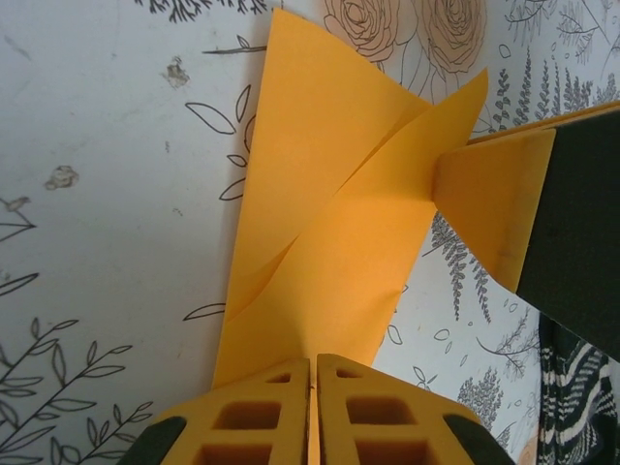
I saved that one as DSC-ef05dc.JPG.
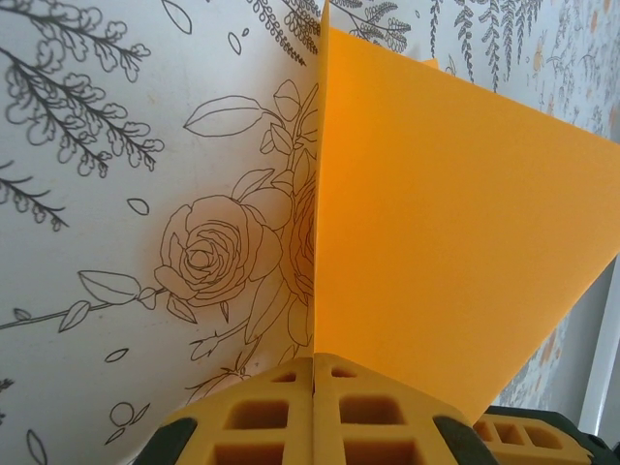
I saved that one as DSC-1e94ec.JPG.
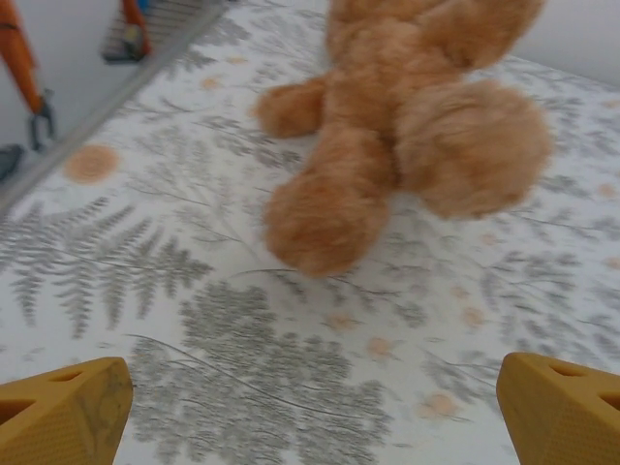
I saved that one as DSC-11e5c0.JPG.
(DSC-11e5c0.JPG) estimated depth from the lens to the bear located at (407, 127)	182 mm.
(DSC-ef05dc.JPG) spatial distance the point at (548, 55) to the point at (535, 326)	131 mm.
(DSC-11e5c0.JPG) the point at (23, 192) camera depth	285 mm.
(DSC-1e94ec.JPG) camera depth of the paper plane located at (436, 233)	104 mm.
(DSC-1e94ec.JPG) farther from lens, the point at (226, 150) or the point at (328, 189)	The point at (328, 189).
